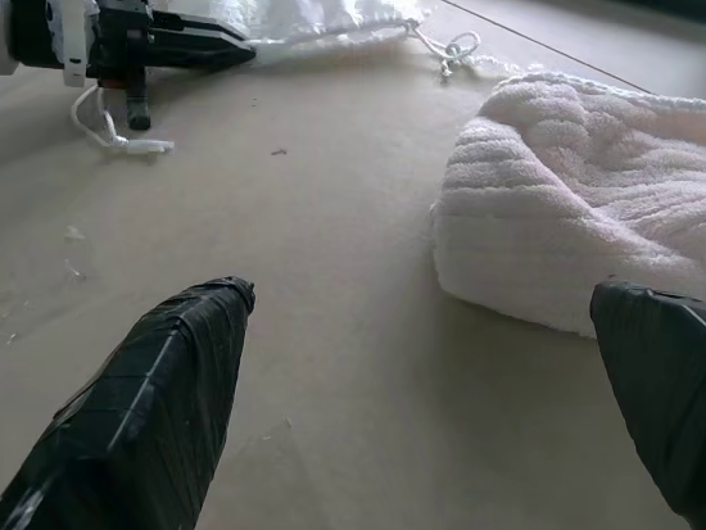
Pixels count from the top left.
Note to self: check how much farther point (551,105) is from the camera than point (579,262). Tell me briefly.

The difference in camera distance, point (551,105) minus point (579,262), is 5.4 centimetres.

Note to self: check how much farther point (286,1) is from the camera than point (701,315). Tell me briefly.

The difference in camera distance, point (286,1) minus point (701,315), is 27.9 centimetres.

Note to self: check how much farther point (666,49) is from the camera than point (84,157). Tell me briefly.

The difference in camera distance, point (666,49) minus point (84,157), is 5.3 centimetres.

